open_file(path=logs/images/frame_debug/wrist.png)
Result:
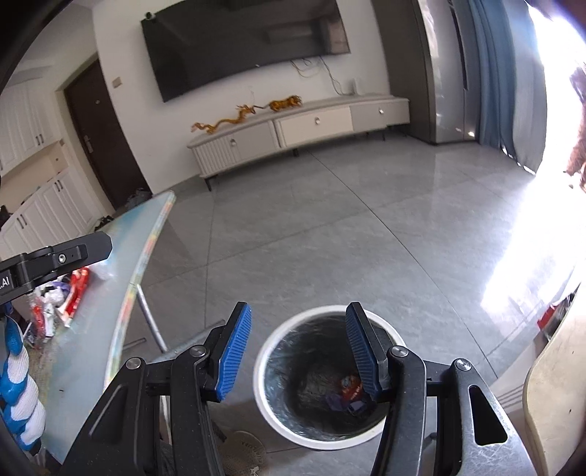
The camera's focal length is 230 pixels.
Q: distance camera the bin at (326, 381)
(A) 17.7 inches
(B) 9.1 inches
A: A
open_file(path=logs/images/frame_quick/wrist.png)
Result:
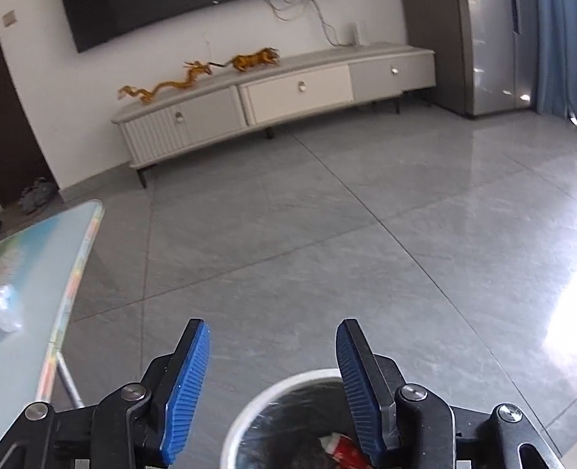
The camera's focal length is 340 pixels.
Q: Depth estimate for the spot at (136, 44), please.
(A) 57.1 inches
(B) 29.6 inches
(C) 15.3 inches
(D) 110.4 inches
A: A
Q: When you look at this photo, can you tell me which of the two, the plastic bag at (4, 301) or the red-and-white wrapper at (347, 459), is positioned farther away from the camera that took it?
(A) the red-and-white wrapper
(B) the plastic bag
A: A
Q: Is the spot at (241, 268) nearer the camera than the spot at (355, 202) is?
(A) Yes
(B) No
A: A
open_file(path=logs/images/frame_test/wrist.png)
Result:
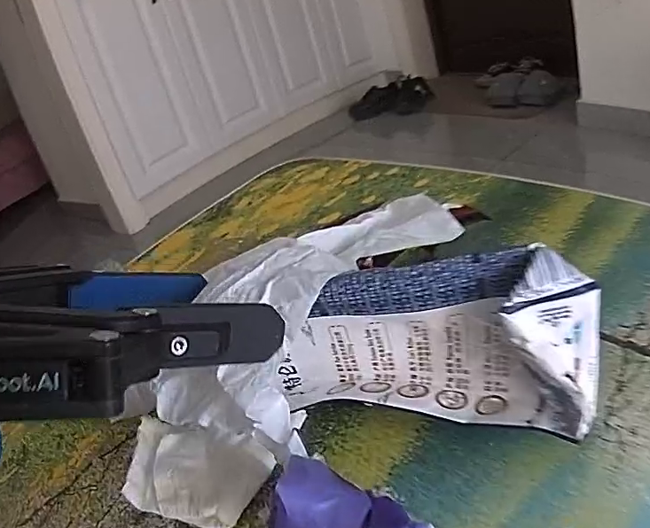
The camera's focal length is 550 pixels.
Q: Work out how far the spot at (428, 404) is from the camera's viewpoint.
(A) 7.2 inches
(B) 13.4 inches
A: A
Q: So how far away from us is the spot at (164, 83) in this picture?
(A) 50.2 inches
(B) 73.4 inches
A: B
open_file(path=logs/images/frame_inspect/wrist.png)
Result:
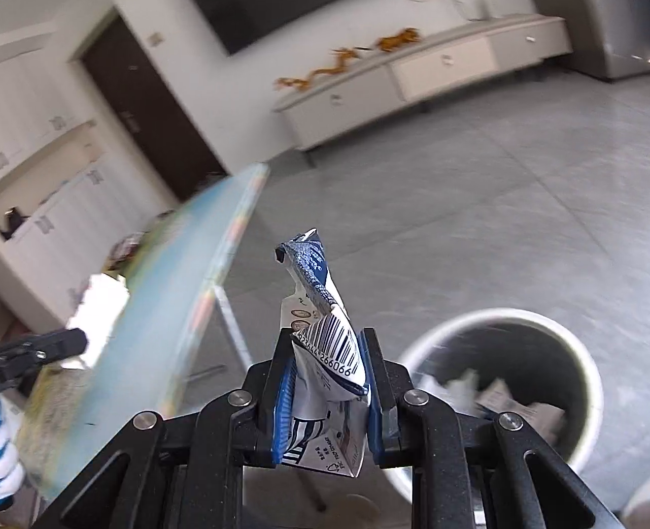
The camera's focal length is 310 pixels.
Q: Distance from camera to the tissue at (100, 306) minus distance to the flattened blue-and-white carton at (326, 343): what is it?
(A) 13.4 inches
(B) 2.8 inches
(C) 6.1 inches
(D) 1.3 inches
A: B
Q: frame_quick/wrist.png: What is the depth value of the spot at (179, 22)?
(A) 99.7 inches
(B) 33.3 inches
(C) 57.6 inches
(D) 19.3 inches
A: C
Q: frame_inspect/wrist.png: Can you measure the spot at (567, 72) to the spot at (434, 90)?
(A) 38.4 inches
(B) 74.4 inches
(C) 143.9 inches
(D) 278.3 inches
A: A
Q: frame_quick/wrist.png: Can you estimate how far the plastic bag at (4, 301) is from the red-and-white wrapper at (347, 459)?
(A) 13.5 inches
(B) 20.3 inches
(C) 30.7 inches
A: B
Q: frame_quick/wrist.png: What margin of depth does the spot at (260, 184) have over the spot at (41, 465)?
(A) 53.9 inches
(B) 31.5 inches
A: A
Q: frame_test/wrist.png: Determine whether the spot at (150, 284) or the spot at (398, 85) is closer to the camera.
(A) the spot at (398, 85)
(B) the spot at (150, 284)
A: B
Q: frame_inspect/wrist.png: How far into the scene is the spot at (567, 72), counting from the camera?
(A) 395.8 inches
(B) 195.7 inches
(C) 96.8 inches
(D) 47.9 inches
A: D
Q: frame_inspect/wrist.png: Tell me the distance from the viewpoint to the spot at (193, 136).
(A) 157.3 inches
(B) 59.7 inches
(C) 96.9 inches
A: C
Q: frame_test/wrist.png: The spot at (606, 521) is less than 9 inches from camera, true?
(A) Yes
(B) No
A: A
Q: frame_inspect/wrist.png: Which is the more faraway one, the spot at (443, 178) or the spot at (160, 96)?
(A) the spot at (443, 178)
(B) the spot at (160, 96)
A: B
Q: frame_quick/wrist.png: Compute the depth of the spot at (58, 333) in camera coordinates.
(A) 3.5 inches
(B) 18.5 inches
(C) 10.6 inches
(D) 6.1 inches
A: C
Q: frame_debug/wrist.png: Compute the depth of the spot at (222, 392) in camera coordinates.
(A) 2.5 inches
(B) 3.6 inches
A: A
